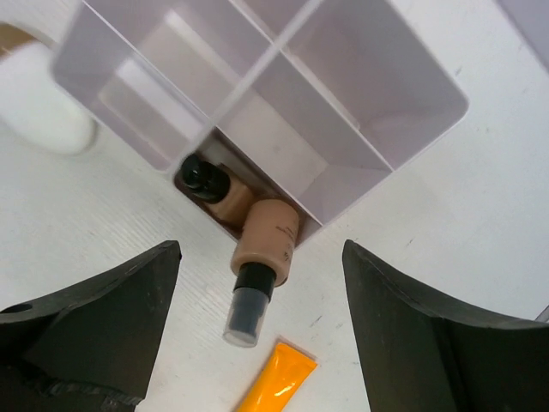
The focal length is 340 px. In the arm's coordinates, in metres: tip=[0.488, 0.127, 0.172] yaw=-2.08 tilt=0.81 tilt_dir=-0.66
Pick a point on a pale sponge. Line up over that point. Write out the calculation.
Pale sponge: at (37, 109)
Spot straight below the gripper: (250, 229)
Gap right in the image ~ -0.153 m
Gap up in the image ~ 0.081 m
Image right, in the arm's axes = (cos(yaw), sin(yaw)) = (cos(-2.08), sin(-2.08)) = (-0.487, -0.873)
Image up, in the arm's axes = (-sin(yaw), cos(yaw)) = (0.873, -0.487)
Move = gap right * image right + gap up * image up = -0.153 * (-0.487, -0.873) + 0.081 * (0.873, -0.487) = (0.145, 0.094) m
New position = tip + move = (0.488, 0.127) + (0.145, 0.094) = (0.633, 0.221) m
Distance to move = sqrt(0.145**2 + 0.094**2) = 0.173 m
Lined up before moving (within 0.02 m)? 0.173 >= 0.02, so no
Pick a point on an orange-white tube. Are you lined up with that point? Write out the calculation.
Orange-white tube: at (288, 368)
Spot straight below the gripper: (250, 229)
Gap right in the image ~ 0.043 m
Gap up in the image ~ -0.145 m
Image right, in the arm's axes = (cos(yaw), sin(yaw)) = (cos(-2.08), sin(-2.08)) = (-0.487, -0.873)
Image up, in the arm's axes = (-sin(yaw), cos(yaw)) = (0.873, -0.487)
Move = gap right * image right + gap up * image up = 0.043 * (-0.487, -0.873) + (-0.145) * (0.873, -0.487) = (-0.148, 0.033) m
New position = tip + move = (0.488, 0.127) + (-0.148, 0.033) = (0.340, 0.160) m
Distance to move = sqrt((-0.148)**2 + 0.033**2) = 0.152 m
Lined up (within 0.02 m)? 0.152 >= 0.02, so no
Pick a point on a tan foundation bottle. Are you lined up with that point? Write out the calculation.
Tan foundation bottle: at (263, 252)
Spot straight below the gripper: (250, 229)
Gap right in the image ~ 0.007 m
Gap up in the image ~ -0.012 m
Image right, in the arm's axes = (cos(yaw), sin(yaw)) = (cos(-2.08), sin(-2.08)) = (-0.487, -0.873)
Image up, in the arm's axes = (-sin(yaw), cos(yaw)) = (0.873, -0.487)
Move = gap right * image right + gap up * image up = 0.007 * (-0.487, -0.873) + (-0.012) * (0.873, -0.487) = (-0.014, 0.000) m
New position = tip + move = (0.488, 0.127) + (-0.014, 0.000) = (0.474, 0.127) m
Distance to move = sqrt((-0.014)**2 + 0.000**2) = 0.014 m
Lined up (within 0.02 m)? 0.014 < 0.02, so yes
